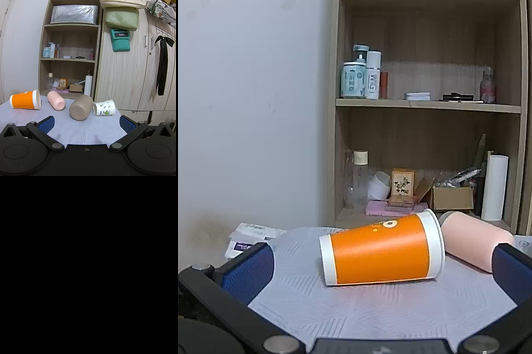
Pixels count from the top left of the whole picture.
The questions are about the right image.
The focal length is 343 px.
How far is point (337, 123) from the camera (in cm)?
84.8
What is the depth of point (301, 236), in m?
0.53
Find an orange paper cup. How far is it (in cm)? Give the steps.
Pixel: (382, 249)
Opposite edges: (320, 256), (443, 243)
Span in pixels = sqrt((443 - 320)^2 + (256 - 243)^2) = 124 px
True span ≈ 13.7 cm
Depth = focal length * true span / span in pixels = 343 * 13.7 / 124 = 37.9 cm
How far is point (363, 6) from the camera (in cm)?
93.1
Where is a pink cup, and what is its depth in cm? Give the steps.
Pixel: (475, 241)
Opposite edges: (462, 260), (482, 220)
Span in pixels = sqrt((482 - 462)^2 + (260 - 220)^2) = 45 px
True span ≈ 6.0 cm
Depth = focal length * true span / span in pixels = 343 * 6.0 / 45 = 45.7 cm
